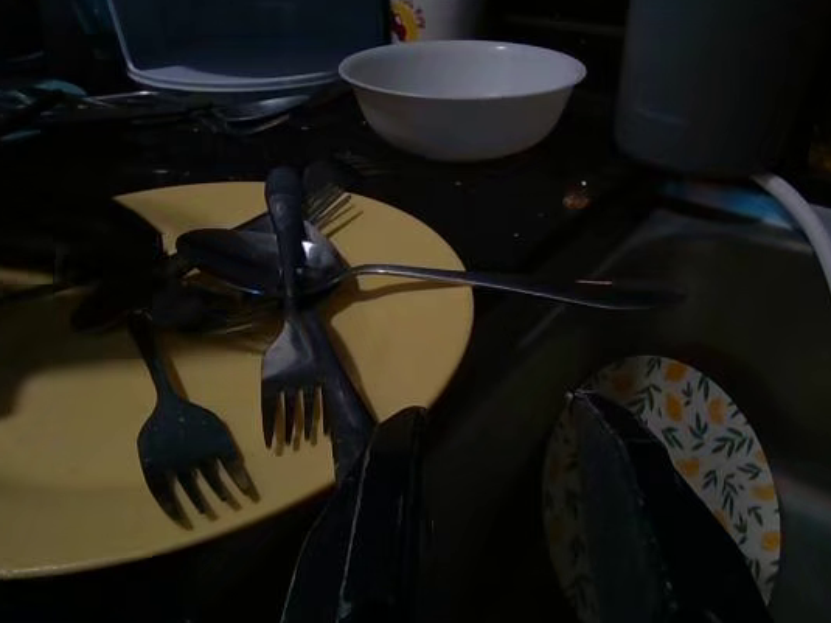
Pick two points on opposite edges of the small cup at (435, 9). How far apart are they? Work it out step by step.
Physical span ≈ 7.4 cm
Opposite edges: (390, 9), (482, 9)
Span in the image = 482 − 390 = 92 px
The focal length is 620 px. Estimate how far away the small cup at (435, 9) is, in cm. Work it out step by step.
Depth = focal length × physical span ÷ span in the image = 620 × 7.4 ÷ 92 = 49.9 cm
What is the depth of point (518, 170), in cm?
38.0
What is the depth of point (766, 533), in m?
0.39
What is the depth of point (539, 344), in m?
0.29
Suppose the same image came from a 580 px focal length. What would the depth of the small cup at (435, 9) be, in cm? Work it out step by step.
Depth = focal length × physical span ÷ span in the image = 580 × 7.4 ÷ 92 = 46.7 cm
